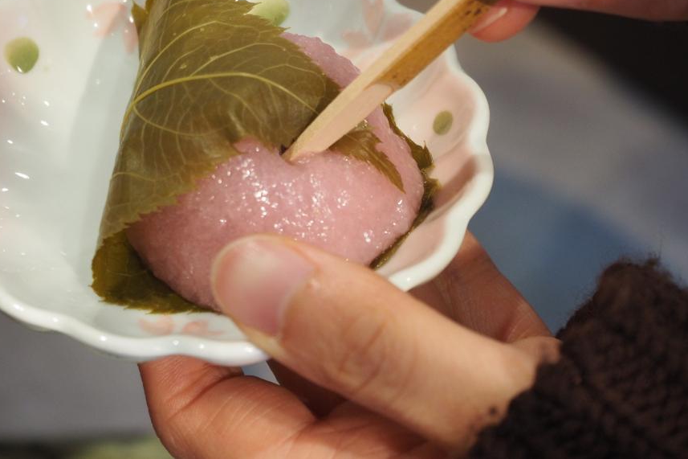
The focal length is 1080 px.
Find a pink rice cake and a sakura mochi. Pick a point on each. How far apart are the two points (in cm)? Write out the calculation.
Pink rice cake: at (285, 201), depth ≈ 20.8 cm
Sakura mochi: at (237, 150), depth ≈ 20.6 cm
Gap across the image ≈ 1.3 cm
Depth gap = 20.8 - 20.6 = 0.2 cm
Distance = sqrt(gap across the image^2 + depth gap^2) = sqrt(1.3^2 + 0.2^2) = 1.3 cm
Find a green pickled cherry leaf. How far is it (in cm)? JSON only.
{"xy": [202, 116], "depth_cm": 20.6}
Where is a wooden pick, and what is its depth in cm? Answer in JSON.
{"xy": [406, 55], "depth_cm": 19.0}
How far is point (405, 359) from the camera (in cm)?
17.8
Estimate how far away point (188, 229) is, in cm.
20.9
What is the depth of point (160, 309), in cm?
20.8
